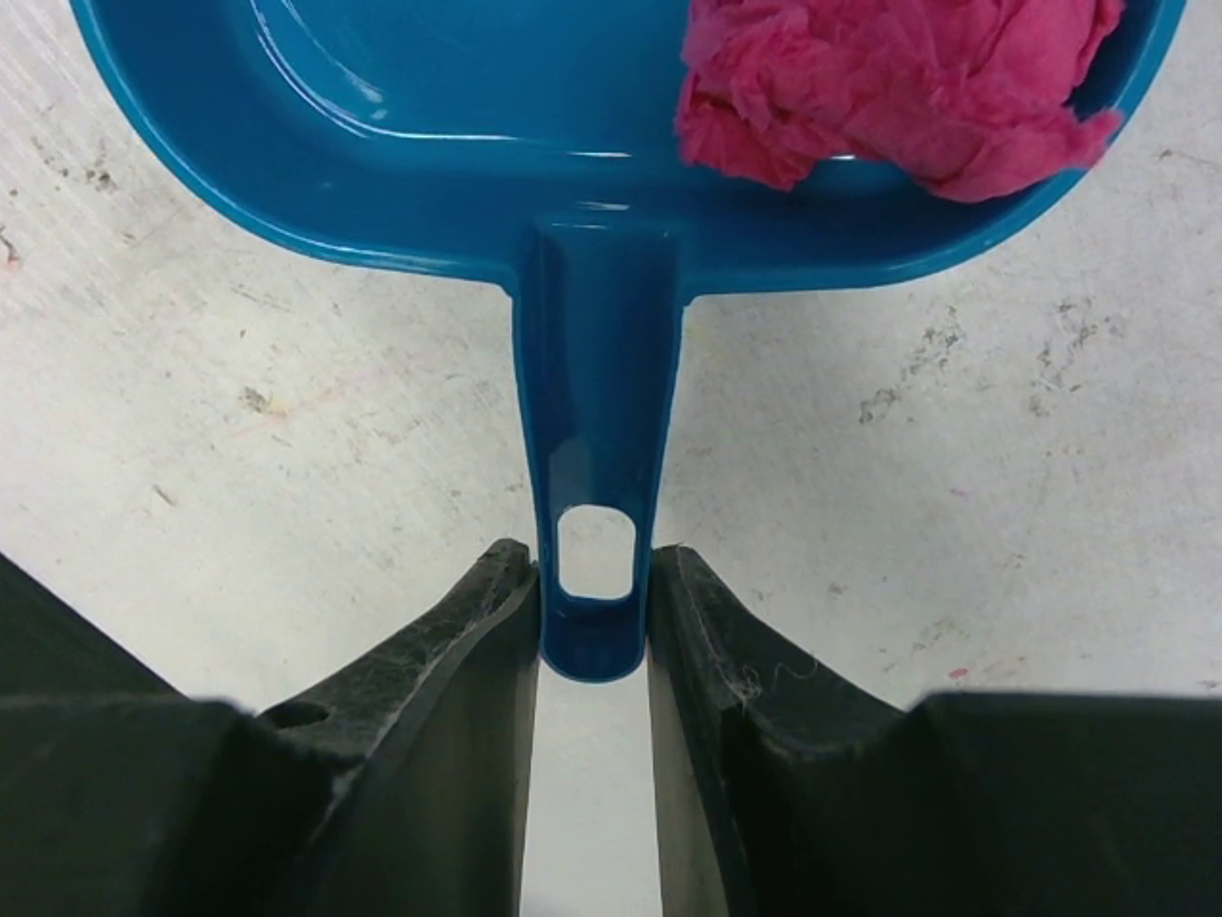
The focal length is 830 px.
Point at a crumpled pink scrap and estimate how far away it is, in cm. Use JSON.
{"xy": [894, 85], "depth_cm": 8.1}
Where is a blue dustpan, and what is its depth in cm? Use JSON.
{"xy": [377, 115], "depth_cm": 11.1}
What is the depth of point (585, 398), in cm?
11.5
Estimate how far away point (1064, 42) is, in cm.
7.8
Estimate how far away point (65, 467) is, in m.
0.206
